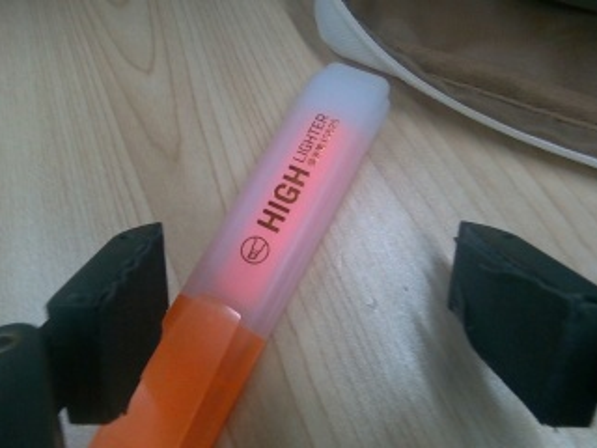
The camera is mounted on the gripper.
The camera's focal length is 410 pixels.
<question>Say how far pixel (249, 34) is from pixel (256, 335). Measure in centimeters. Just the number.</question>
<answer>10.9</answer>
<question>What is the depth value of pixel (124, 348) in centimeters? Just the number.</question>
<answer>6.6</answer>
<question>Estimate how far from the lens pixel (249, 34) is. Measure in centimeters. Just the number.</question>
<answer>14.7</answer>
